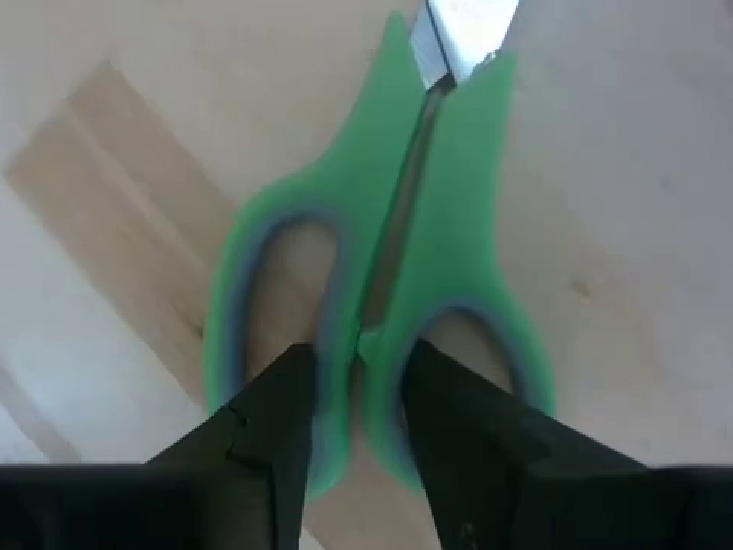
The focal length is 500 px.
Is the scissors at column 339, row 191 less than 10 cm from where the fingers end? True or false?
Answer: True
